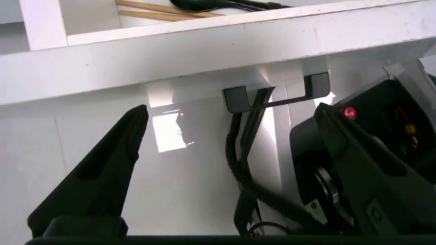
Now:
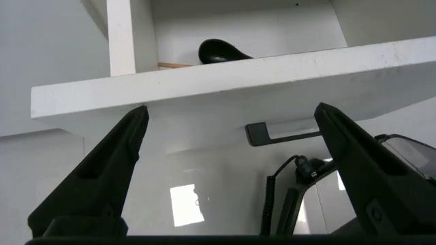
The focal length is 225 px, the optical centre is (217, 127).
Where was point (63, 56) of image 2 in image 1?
out of view
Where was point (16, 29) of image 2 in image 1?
out of view
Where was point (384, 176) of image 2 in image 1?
on the gripper
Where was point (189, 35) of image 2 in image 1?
out of view
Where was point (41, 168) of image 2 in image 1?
out of view
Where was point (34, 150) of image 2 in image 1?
out of view
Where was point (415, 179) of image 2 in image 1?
on the gripper
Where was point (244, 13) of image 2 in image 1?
out of view
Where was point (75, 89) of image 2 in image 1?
out of view
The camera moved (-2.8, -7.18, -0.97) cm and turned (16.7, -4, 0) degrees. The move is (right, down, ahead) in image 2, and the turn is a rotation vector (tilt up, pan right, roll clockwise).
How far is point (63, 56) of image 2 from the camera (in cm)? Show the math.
Match in image 1: out of view, so can't triangulate
Depth by eye ≈ 26.1 cm
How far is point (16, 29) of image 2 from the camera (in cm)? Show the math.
Match in image 1: out of view, so can't triangulate
Depth by eye ≈ 21.6 cm
